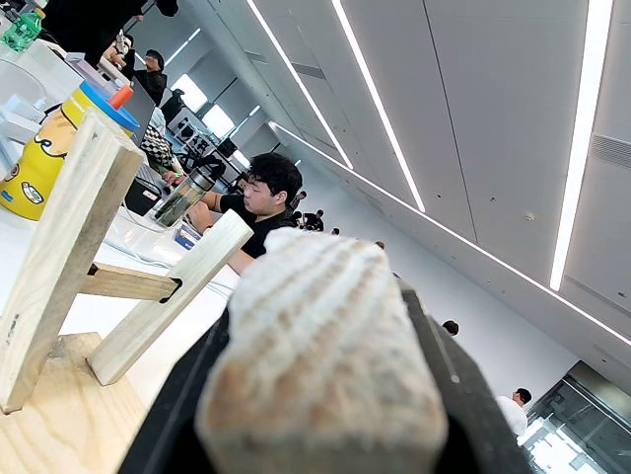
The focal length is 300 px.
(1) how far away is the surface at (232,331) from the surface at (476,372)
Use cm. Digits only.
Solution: 5.5
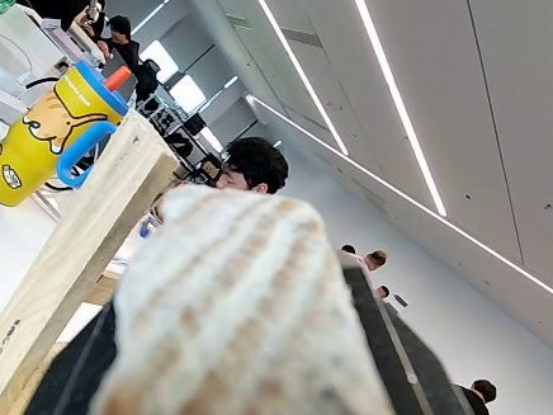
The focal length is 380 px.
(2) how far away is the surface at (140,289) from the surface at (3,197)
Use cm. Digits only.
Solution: 52.0
